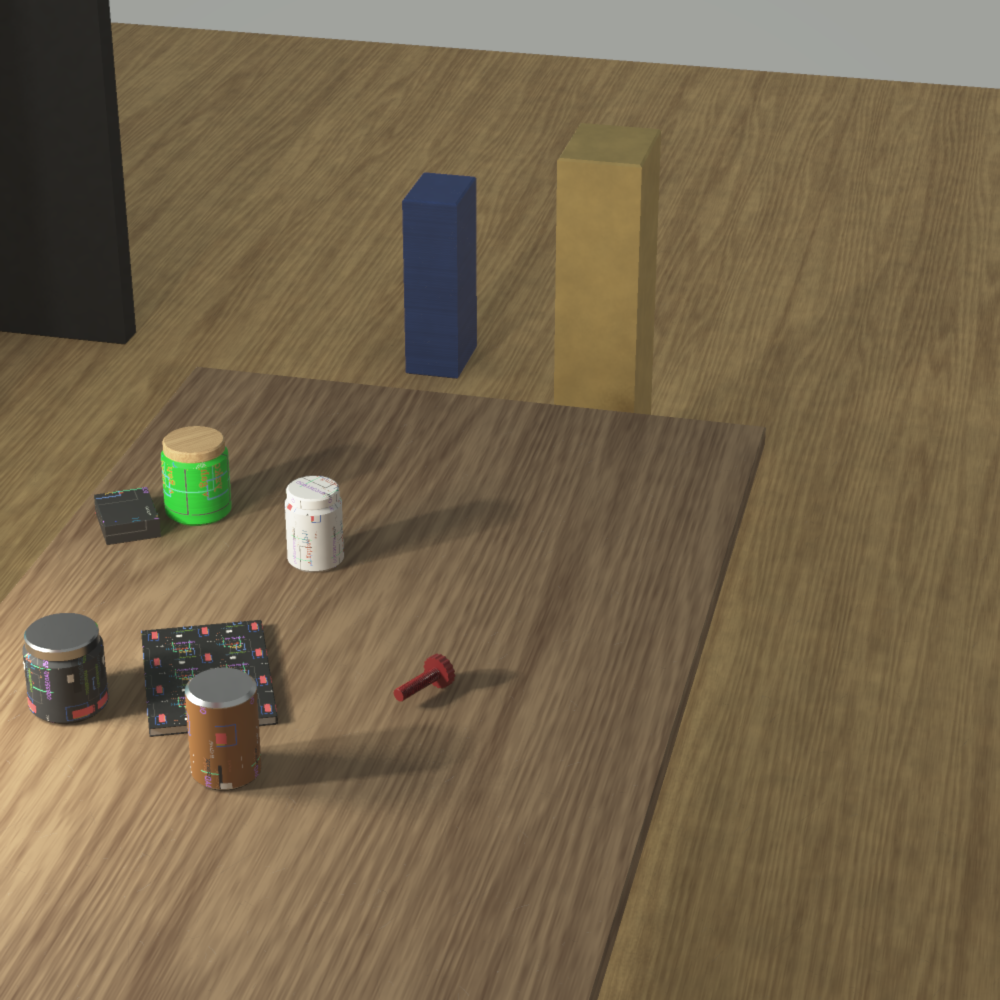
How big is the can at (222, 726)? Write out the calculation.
Actual size ≈ 12.7 cm
Edges: (219, 668), (226, 789)
Size in the image = √((226 − 219)² + (789 − 668)²) = 121 px
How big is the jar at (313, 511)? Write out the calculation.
Actual size ≈ 11.6 cm
Edges: (312, 476), (316, 572)
Size in the image = √((316 − 312)² + (572 − 476)²) = 96 px
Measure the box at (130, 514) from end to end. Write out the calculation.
Actual size ≈ 7.2 cm
Edges: (98, 520), (156, 511)
Size in the image = √((156 − 98)² + (520 − 511)²) = 59 px
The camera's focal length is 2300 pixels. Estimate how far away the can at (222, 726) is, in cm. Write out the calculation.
Depth = focal length × actual size / size in the image = 2300 × 12.7 / 121 = 241.4 cm
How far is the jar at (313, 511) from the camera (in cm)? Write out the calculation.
Depth = focal length × actual size / size in the image = 2300 × 11.6 / 96 = 277.9 cm
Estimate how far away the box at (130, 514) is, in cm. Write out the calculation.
Depth = focal length × actual size / size in the image = 2300 × 7.2 / 59 = 280.7 cm
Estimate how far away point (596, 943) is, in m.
2.194
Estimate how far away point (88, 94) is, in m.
4.891
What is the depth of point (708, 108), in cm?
657.9
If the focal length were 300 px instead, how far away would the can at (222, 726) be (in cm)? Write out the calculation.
Depth = focal length × actual size / size in the image = 300 × 12.7 / 121 = 31.5 cm
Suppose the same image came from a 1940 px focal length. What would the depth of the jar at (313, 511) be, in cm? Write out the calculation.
Depth = focal length × actual size / size in the image = 1940 × 11.6 / 96 = 234.4 cm
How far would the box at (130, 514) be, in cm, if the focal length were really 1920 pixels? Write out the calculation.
Depth = focal length × actual size / size in the image = 1920 × 7.2 / 59 = 234.3 cm
